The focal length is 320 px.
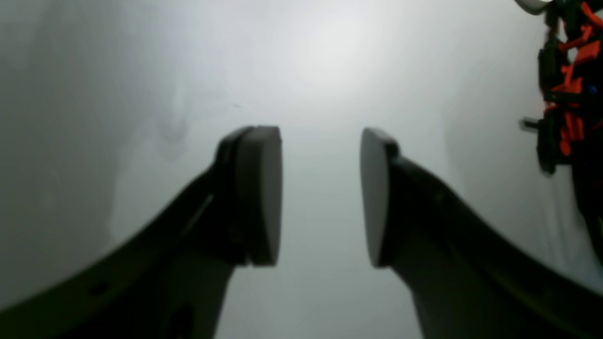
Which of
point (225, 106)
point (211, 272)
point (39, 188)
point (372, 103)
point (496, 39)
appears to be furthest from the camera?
point (496, 39)

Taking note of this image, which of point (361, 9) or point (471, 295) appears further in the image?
point (361, 9)

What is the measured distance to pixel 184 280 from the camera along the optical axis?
0.072 m

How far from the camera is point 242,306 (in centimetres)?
26.2

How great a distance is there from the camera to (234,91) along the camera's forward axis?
299mm

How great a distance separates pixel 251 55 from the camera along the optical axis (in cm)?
31.4

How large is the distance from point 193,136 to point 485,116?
0.382 m

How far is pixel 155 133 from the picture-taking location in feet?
0.864

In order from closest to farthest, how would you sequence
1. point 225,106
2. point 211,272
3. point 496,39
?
point 211,272, point 225,106, point 496,39

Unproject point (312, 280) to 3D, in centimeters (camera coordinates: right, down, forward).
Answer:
(1.1, 10.1, 29.1)

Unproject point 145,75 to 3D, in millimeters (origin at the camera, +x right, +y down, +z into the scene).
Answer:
(-125, -76, 270)

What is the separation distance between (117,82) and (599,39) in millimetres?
725

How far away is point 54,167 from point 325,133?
0.219m

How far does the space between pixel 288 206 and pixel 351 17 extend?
0.237 metres

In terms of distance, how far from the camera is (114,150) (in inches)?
9.80

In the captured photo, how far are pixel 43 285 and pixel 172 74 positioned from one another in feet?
0.579

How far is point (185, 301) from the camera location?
2.85 inches

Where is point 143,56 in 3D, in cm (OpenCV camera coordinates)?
(-12.8, -9.2, 27.3)

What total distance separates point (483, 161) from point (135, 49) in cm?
41.0

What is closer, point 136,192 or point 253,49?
point 136,192

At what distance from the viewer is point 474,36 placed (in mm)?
465

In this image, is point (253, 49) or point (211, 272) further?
point (253, 49)

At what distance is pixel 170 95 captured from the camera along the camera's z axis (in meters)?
0.275
